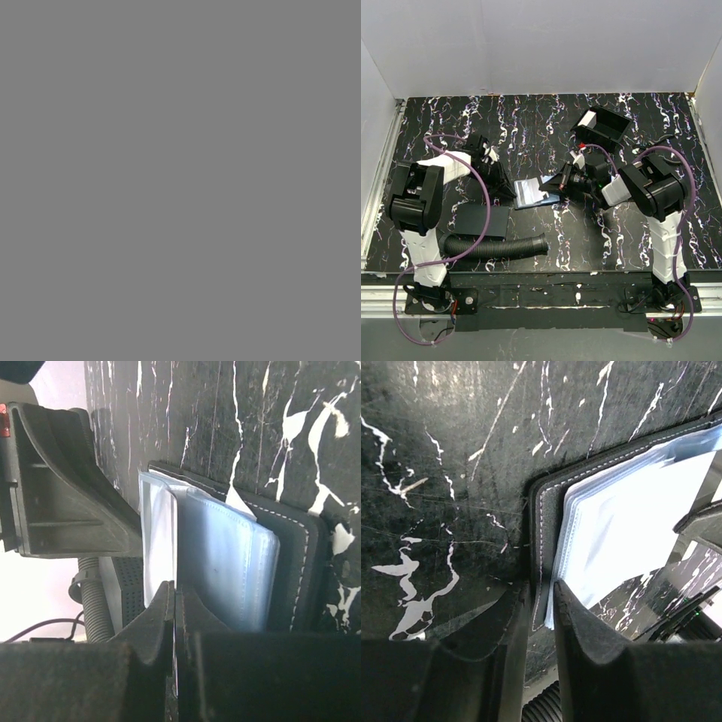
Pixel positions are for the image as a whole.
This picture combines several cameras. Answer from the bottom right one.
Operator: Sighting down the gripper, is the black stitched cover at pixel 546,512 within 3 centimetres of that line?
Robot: No
